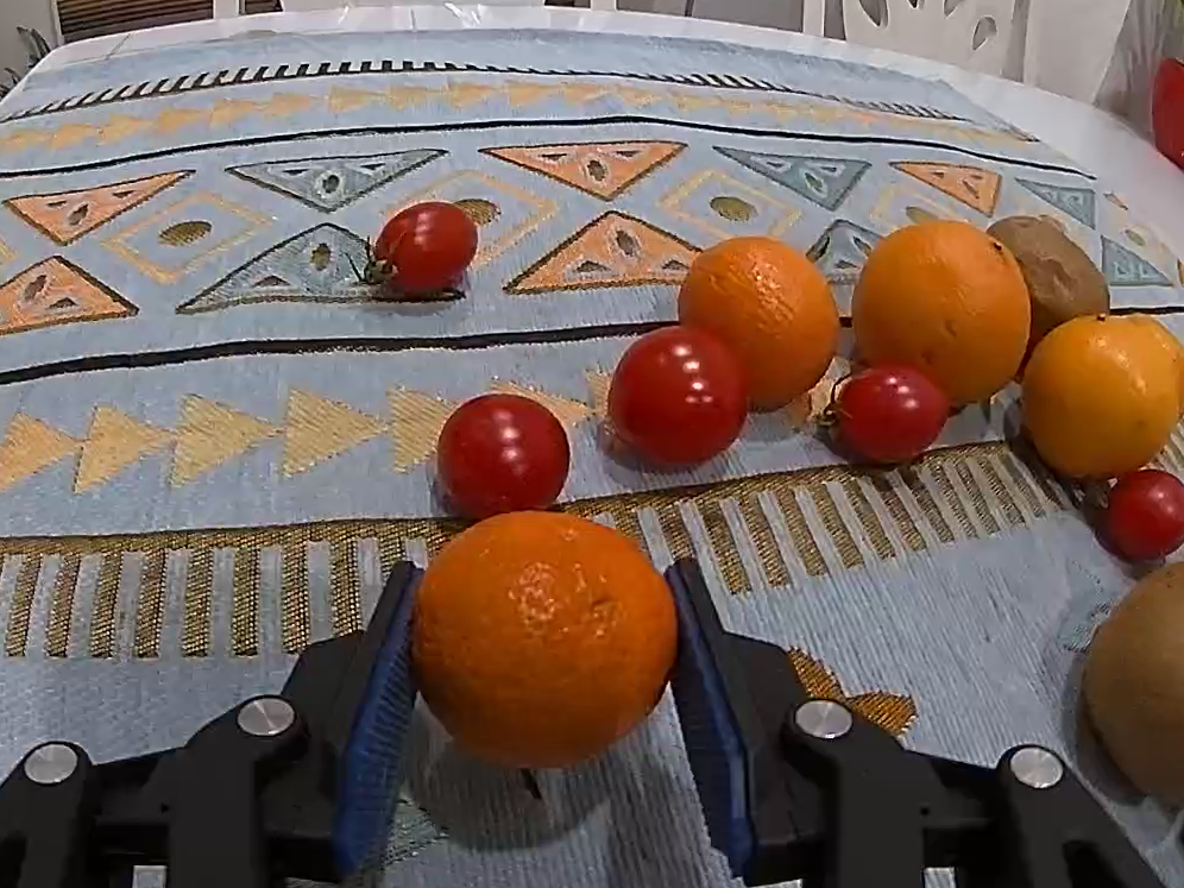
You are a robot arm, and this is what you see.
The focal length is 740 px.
Suppose a straight sweep across the picture passes the small red fruit at <503, 457> and then the kiwi at <1064, 284>. Does it end on the right or left side?
Right
Is it correct to say that the orange at <542, 617> sits nearer to the camera than the small red fruit at <503, 457>?
Yes
If you ran a tape measure from the lens to each object, which of the orange at <542, 617> or the small red fruit at <503, 457> would give the smaller reading?
The orange
Treating the picture as a map oriented with south at the top, which is further south: the small red fruit at <503, 457> or the orange at <542, 617>?
The small red fruit
Ranking the objects by how close they appear to the image's bottom edge, closest first, does the orange at <542, 617> rank above the kiwi at <1064, 284>?
Yes
If the image were displayed upside down on a monitor, which of the kiwi at <1064, 284> or the small red fruit at <503, 457> would a viewer see further up the screen?
The small red fruit
